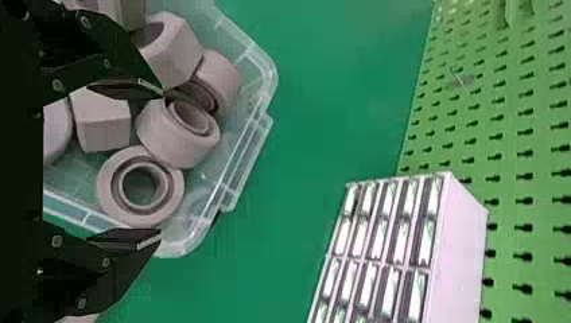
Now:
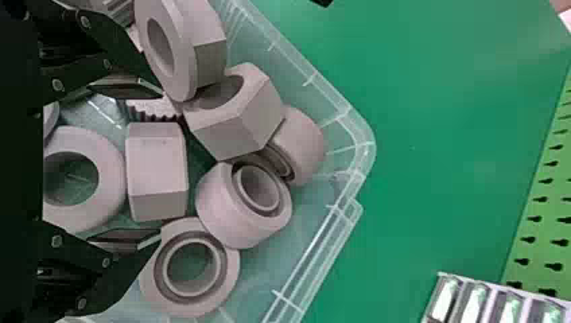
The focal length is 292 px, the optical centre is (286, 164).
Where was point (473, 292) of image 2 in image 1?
[368, 189]
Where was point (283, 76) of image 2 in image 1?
[197, 21]
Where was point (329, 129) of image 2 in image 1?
[241, 65]
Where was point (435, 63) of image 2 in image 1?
[327, 19]
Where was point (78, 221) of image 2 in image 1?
hidden
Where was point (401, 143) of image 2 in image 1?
[306, 85]
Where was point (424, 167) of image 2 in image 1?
[327, 104]
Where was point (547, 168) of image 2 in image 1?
[419, 100]
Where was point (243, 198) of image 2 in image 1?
[179, 122]
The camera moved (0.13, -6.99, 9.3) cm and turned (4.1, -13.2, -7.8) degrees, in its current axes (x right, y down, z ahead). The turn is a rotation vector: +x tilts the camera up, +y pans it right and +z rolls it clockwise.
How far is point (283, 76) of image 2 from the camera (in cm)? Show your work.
In image 1: (197, 21)
Lens distortion: small
Corrected for the turn = (197, 21) rotated by (-4.1, 13.2, 7.8) degrees = (286, 45)
Disparity in y = 45 - 76 = -31 px
Pixels from centre = 45 - 164 = -119 px
Depth = (focal length * move down - pixels from centre * move ahead) / disparity = (292 * (-6.99) - (-119) * 9.3) / (-31) = (-2041.08 - (-1106.7)) / (-31) = -934.38 / (-31) = 30.1 cm
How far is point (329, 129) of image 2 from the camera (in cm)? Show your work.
In image 1: (241, 65)
Lens distortion: small
Corrected for the turn = (241, 65) rotated by (-4.1, 13.2, 7.8) degrees = (321, 88)
Disparity in y = 88 - 129 = -41 px
Pixels from centre = 88 - 164 = -76 px
Depth = (focal length * move down - pixels from centre * move ahead) / disparity = (292 * (-6.99) - (-76) * 9.3) / (-41) = (-2041.08 - (-706.8)) / (-41) = -1334.28 / (-41) = 32.5 cm
